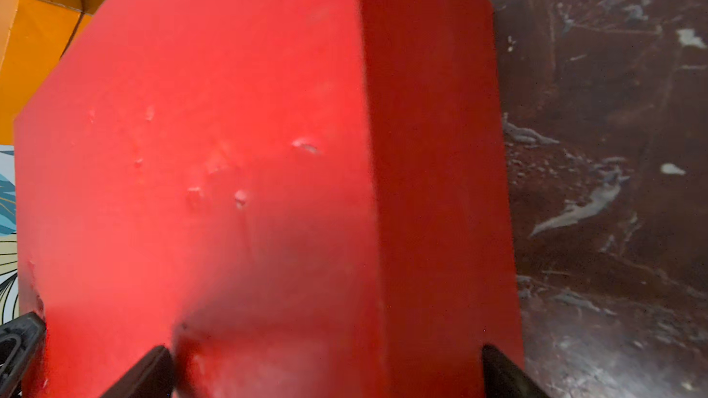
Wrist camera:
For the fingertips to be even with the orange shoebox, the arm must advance 21.9 centimeters.
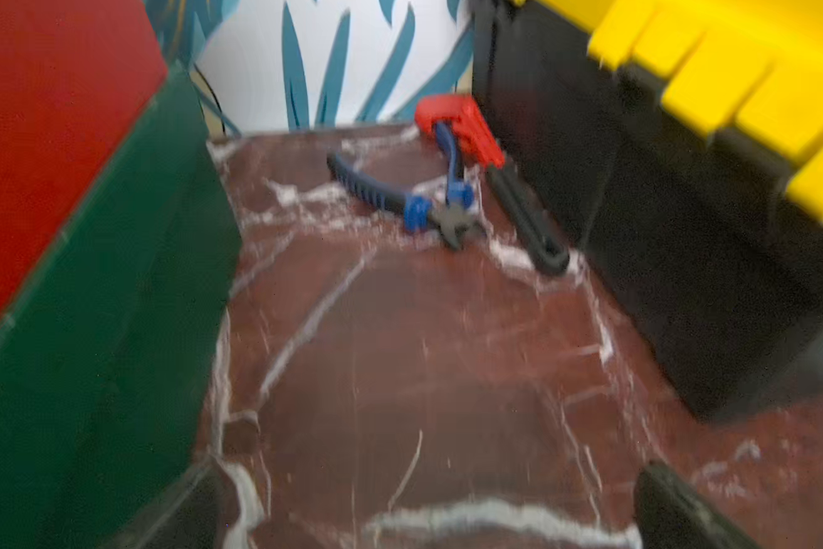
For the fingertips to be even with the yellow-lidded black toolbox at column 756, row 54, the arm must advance 8.4 centimeters.
